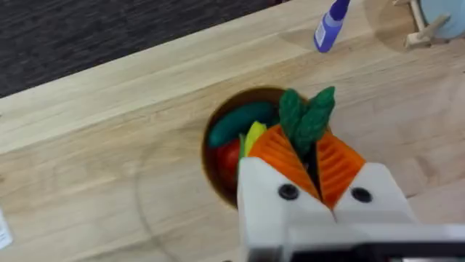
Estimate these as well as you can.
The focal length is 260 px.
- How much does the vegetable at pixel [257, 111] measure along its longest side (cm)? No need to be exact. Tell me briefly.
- around 9 centimetres
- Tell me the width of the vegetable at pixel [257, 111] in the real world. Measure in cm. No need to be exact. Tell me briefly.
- Around 3 centimetres, I'd say.
